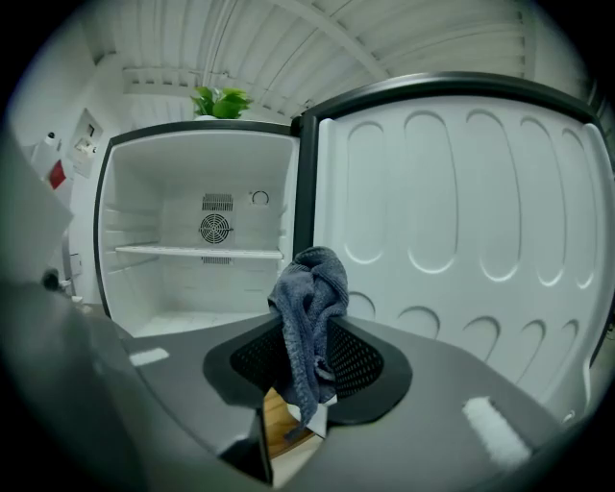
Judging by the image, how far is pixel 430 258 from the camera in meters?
0.100

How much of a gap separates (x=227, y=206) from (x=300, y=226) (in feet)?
1.022

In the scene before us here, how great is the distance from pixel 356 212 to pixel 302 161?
0.091 metres

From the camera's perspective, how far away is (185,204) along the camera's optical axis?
0.330 meters

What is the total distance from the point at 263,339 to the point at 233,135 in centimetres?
26.5

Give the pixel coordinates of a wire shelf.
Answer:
(197, 252)

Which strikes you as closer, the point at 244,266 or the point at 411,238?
the point at 411,238

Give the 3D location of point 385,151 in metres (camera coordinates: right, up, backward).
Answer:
(0.072, 0.088, -0.118)

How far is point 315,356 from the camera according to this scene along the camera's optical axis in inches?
3.64

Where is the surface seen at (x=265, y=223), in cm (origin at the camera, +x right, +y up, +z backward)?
(-12.8, 5.4, -39.9)

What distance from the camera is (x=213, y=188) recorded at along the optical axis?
1.154 feet

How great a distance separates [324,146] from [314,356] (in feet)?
0.632

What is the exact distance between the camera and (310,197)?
0.154 m

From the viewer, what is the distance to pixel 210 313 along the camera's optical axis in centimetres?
35.5

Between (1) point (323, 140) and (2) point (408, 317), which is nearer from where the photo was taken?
(2) point (408, 317)

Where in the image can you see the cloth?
(309, 303)

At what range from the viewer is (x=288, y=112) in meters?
1.825

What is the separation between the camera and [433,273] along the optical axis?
98 mm

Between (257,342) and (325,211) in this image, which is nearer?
(257,342)
